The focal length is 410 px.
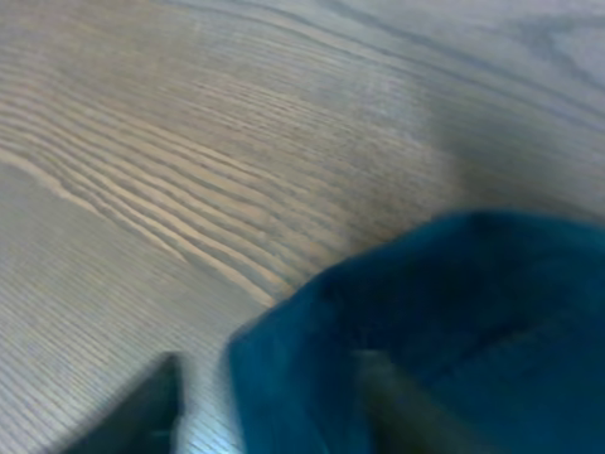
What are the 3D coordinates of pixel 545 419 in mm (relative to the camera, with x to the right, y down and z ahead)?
(122, 97, 213)

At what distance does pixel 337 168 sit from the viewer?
28.0 cm

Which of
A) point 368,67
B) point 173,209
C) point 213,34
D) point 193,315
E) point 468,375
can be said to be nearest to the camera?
point 468,375

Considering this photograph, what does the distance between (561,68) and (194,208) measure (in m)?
0.27

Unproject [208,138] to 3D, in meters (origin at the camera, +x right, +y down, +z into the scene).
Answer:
(-0.070, -0.066, 0.300)

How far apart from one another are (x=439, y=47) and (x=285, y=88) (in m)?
0.12

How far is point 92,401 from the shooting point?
9.59 inches

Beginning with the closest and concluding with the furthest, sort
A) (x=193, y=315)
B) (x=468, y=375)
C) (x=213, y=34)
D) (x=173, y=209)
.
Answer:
(x=468, y=375) → (x=193, y=315) → (x=173, y=209) → (x=213, y=34)

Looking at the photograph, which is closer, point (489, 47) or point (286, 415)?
point (286, 415)

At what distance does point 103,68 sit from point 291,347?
280 mm

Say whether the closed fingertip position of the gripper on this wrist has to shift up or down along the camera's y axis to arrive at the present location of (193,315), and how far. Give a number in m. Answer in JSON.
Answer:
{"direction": "down", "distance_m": 0.023}

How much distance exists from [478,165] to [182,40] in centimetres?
25.2

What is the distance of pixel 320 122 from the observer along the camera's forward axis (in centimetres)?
29.4

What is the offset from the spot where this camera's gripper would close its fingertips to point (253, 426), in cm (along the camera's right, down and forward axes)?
(-2.0, 7.9, 13.4)

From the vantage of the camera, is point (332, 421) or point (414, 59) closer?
point (332, 421)

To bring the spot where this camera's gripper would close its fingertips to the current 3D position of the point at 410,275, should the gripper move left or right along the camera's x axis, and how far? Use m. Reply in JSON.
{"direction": "right", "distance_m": 0.071}

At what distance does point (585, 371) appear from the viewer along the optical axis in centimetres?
21.9

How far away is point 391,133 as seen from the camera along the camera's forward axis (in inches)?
11.19

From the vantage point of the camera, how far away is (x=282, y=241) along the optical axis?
0.27m

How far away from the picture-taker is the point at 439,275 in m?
0.24

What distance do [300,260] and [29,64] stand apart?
1.013 ft

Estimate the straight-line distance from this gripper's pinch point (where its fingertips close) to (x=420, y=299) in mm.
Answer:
164

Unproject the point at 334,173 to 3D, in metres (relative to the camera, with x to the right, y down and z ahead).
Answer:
(0.021, -0.036, 0.279)

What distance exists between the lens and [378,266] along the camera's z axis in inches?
9.84

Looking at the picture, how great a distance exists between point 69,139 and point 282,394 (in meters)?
0.26

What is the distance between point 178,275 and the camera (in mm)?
266

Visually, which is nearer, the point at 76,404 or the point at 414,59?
the point at 76,404
